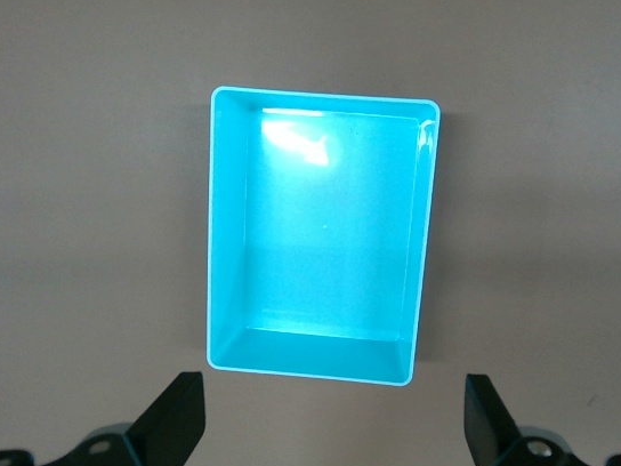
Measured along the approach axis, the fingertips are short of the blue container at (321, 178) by 16.7 in.
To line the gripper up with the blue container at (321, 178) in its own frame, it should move 1.7 in to the left and 3.7 in up.
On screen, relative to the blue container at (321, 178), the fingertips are lower.
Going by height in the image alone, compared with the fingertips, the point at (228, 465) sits lower.
